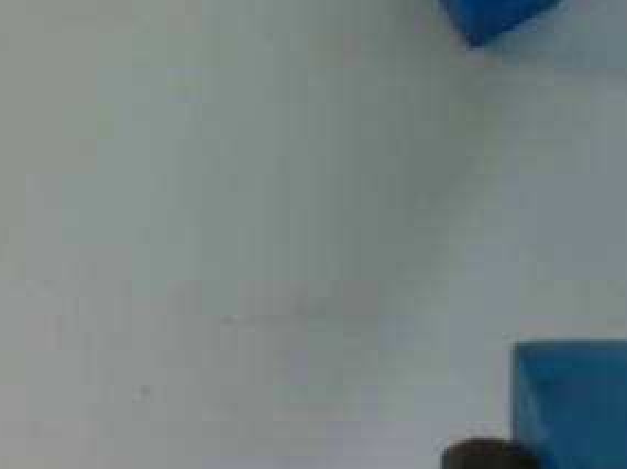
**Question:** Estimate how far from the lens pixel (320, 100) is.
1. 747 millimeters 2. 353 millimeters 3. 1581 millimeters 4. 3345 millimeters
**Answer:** 2

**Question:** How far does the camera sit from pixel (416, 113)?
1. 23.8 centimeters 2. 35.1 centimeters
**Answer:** 2

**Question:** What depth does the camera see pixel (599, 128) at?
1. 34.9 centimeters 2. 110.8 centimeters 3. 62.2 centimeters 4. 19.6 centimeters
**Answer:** 1

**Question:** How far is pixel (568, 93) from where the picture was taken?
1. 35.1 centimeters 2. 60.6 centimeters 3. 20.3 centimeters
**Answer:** 1

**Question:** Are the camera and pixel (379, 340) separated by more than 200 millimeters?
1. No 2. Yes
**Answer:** 2

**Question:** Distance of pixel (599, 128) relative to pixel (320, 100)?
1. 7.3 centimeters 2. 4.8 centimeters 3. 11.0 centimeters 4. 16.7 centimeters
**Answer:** 1

